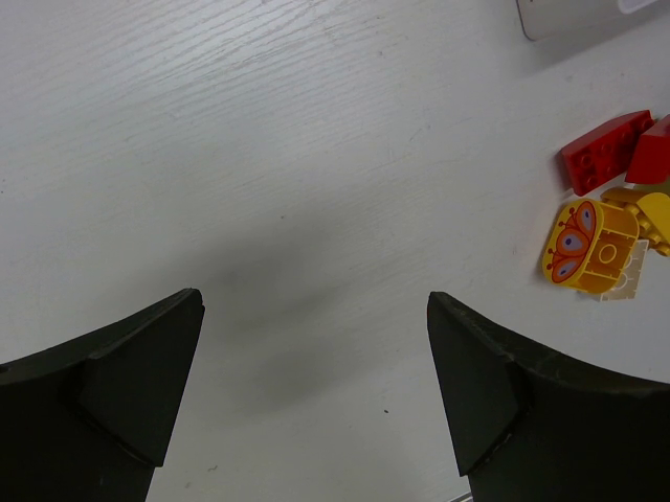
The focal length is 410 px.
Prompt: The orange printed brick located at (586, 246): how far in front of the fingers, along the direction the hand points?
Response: 95 millimeters

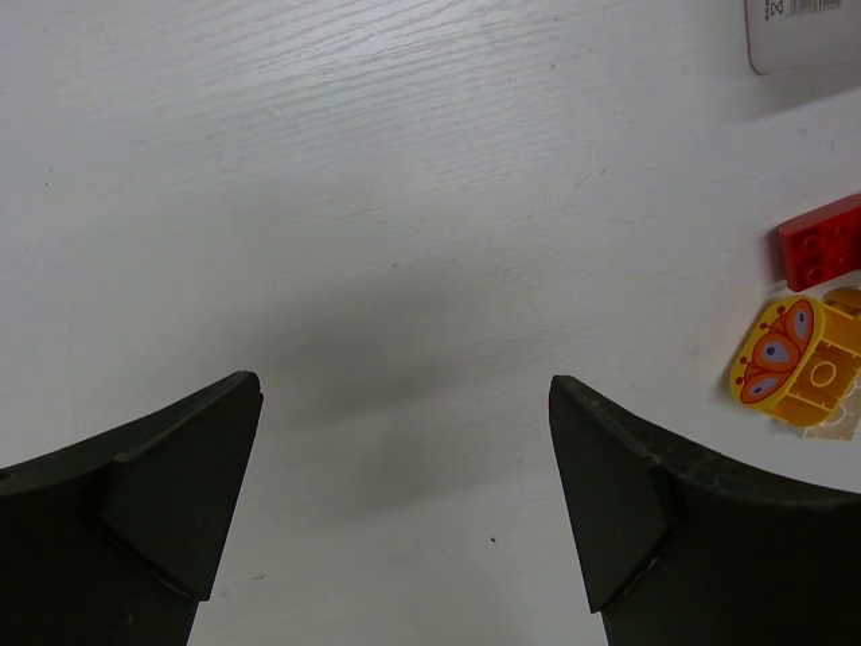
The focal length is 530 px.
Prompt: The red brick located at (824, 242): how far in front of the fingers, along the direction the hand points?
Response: 116 millimeters

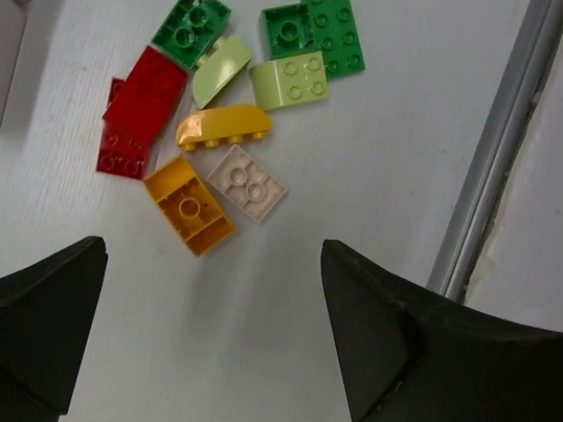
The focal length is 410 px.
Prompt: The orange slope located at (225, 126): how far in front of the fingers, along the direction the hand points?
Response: 123 millimeters

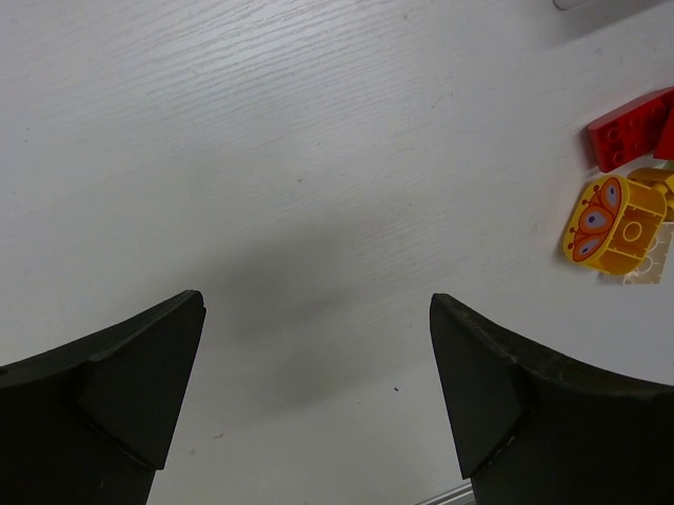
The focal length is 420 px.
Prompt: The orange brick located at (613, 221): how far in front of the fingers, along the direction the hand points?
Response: 101 millimeters

